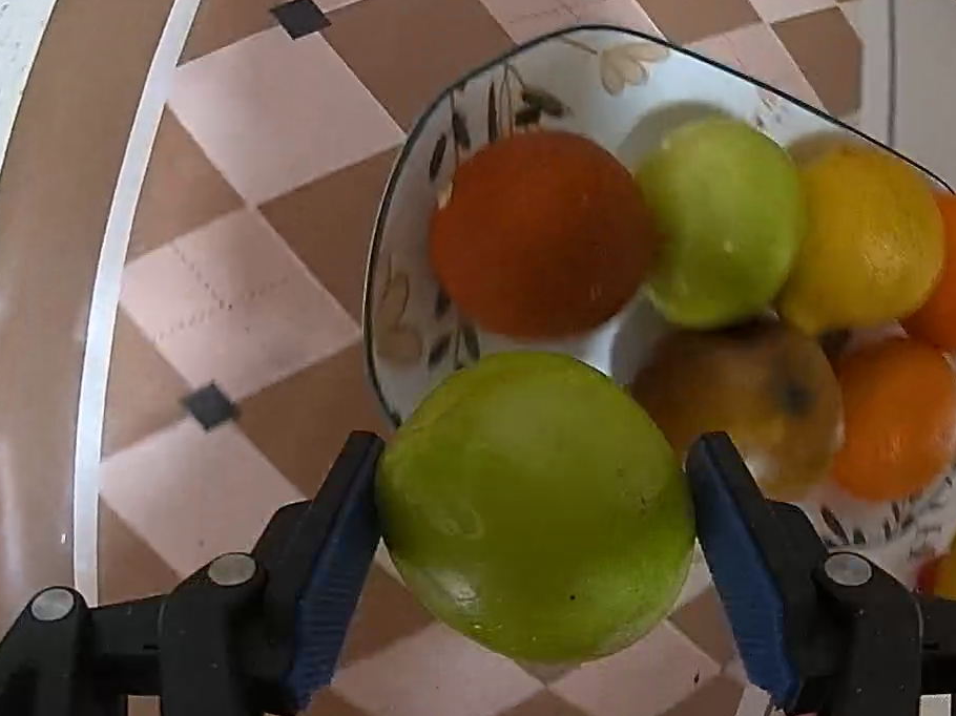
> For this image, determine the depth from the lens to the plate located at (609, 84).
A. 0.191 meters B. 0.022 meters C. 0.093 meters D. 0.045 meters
A
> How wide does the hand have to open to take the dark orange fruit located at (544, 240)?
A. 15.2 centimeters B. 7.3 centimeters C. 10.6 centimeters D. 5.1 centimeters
D
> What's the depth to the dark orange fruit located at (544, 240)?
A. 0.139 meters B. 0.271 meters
A
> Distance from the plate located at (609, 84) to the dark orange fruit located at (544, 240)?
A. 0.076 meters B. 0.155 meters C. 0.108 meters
A
